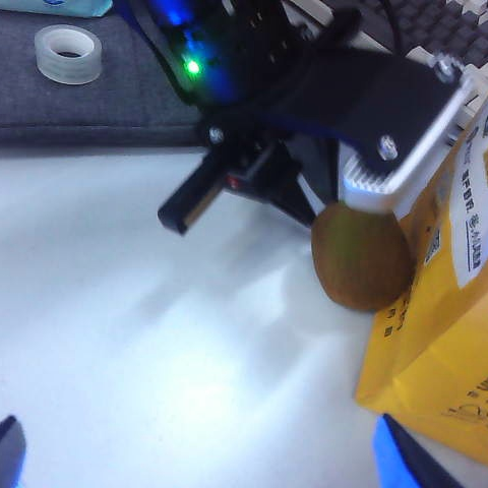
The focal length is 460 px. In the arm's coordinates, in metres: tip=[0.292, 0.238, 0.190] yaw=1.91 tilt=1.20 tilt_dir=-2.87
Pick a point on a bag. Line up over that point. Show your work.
Bag: pixel (482, 337)
Spot straight below the gripper: below the image
Error right in the image ≈ 0.112 m
Error up in the image ≈ 0.054 m
Image right, in the arm's axes = (cos(yaw), sin(yaw)) = (cos(1.91), sin(1.91)) = (-0.333, 0.943)
Image up, in the arm's axes = (-sin(yaw), cos(yaw)) = (-0.943, -0.333)
Move = error right · image right + error up · image up = 0.112 · (-0.333, 0.943) + 0.054 · (-0.943, -0.333) = (-0.088, 0.088) m
Goal = tip + move = (0.292, 0.238) + (-0.088, 0.088) = (0.204, 0.326) m
Distance to move = √((-0.088)² + 0.088²) = 0.124 m
Lined up before the move (within 0.02 m)? 0.124 ≥ 0.02, so no
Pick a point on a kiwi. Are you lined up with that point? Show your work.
Kiwi: pixel (360, 255)
Spot straight below the gripper: below the image
Error right in the image ≈ 0.092 m
Error up in the image ≈ 0.126 m
Image right, in the arm's axes = (cos(yaw), sin(yaw)) = (cos(1.91), sin(1.91)) = (-0.333, 0.943)
Image up, in the arm's axes = (-sin(yaw), cos(yaw)) = (-0.943, -0.333)
Move = error right · image right + error up · image up = 0.092 · (-0.333, 0.943) + 0.126 · (-0.943, -0.333) = (-0.149, 0.045) m
Goal = tip + move = (0.292, 0.238) + (-0.149, 0.045) = (0.143, 0.283) m
Distance to move = √((-0.149)² + 0.045²) = 0.156 m
Lined up (within 0.02 m)? 0.156 ≥ 0.02, so no
